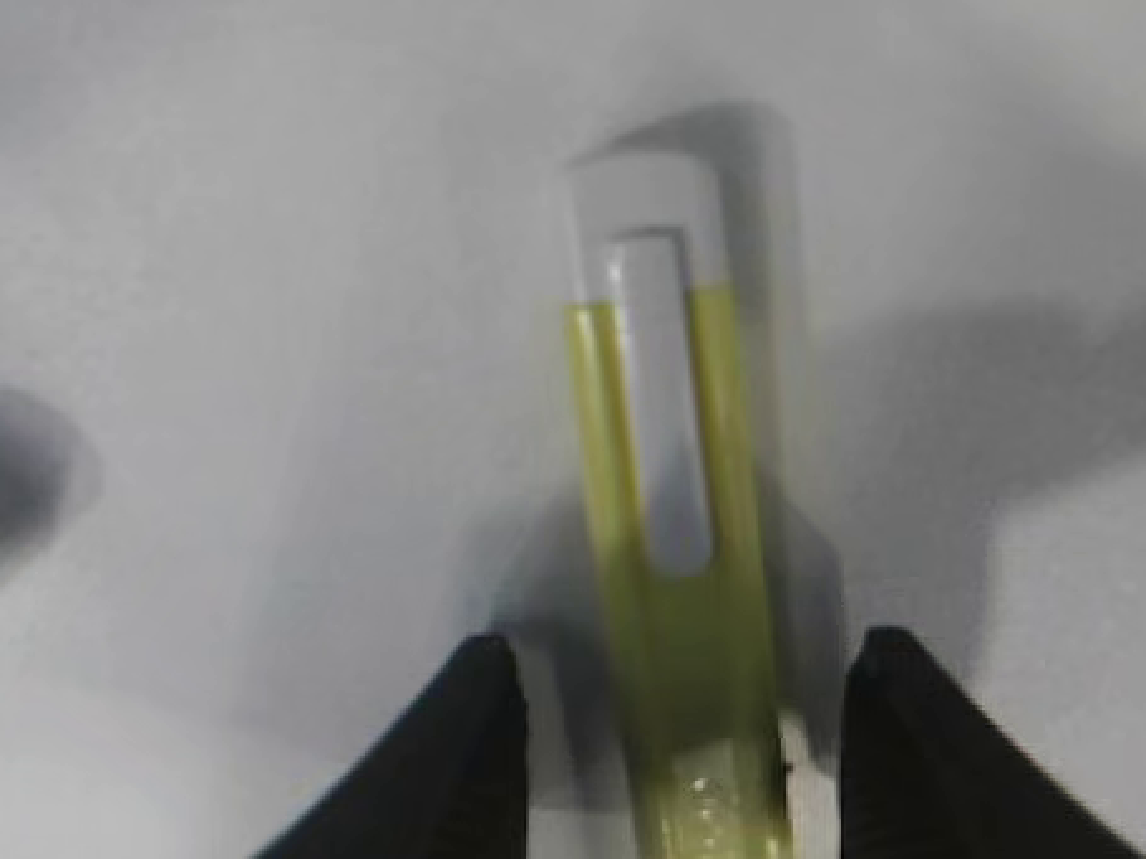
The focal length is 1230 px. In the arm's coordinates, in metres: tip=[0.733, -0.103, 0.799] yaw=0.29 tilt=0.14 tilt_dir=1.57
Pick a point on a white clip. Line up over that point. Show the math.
White clip: at (681, 432)
Where the gripper would land: (677, 666)
Offset right in the image ≈ -0.001 m
Offset up in the image ≈ 0.026 m
Image right, in the arm's axes = (cos(yaw), sin(yaw)) = (cos(0.29), sin(0.29)) = (0.958, 0.286)
Image up, in the arm's axes = (-sin(yaw), cos(yaw)) = (-0.286, 0.958)
Move = offset right × image right + offset up × image up = -0.001 × (0.958, 0.286) + 0.026 × (-0.286, 0.958) = (-0.008, 0.025) m
New position = tip + move = (0.733, -0.103) + (-0.008, 0.025) = (0.725, -0.078) m
Distance to move = √((-0.008)² + 0.025²) = 0.026 m
Lined up to begin with (within 0.02 m)? 0.026 ≥ 0.02, so no
